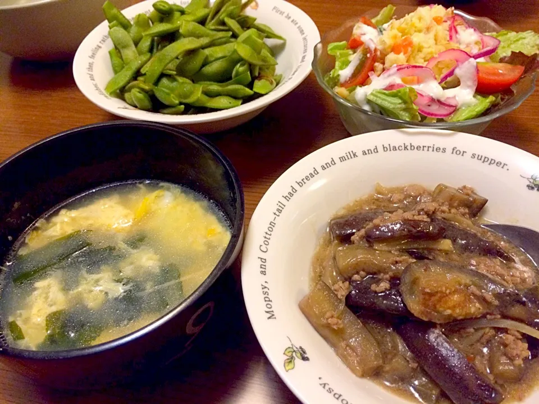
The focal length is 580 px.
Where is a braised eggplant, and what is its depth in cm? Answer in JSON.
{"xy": [404, 230], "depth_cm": 31.3}
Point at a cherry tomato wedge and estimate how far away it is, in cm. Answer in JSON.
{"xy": [497, 76], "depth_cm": 39.0}
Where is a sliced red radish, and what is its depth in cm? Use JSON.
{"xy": [448, 56], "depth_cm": 39.4}
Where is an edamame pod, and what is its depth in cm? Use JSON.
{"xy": [170, 55], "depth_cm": 39.7}
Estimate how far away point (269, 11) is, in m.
0.463
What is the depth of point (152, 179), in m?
0.347
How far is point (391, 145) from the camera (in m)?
0.354
